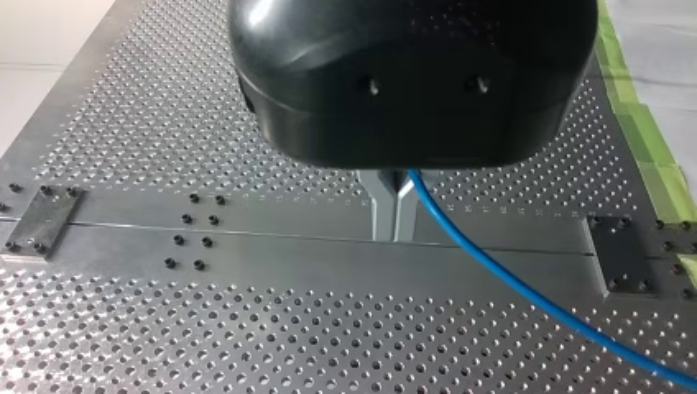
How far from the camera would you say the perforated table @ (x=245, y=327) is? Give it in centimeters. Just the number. 47.7
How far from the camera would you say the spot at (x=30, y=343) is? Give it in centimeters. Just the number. 46.4
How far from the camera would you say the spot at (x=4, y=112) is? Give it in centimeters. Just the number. 167.1
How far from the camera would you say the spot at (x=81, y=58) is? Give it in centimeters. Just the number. 75.4
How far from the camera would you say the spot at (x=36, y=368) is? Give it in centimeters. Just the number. 44.9
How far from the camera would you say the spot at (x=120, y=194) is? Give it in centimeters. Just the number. 58.2
